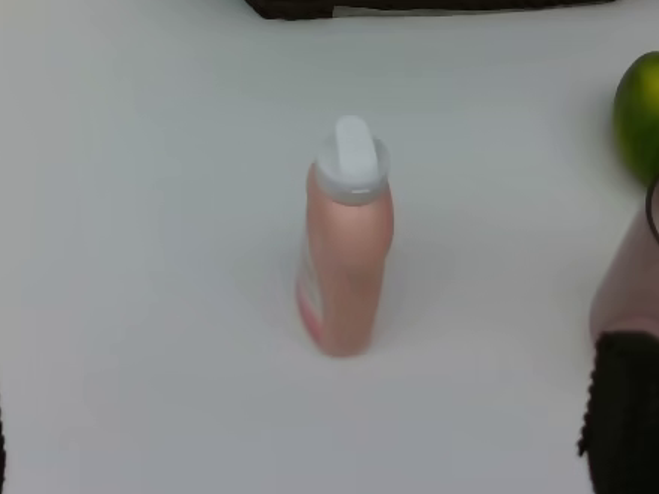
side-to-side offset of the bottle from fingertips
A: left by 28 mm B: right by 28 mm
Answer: B
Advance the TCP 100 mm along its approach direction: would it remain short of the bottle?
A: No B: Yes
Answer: B
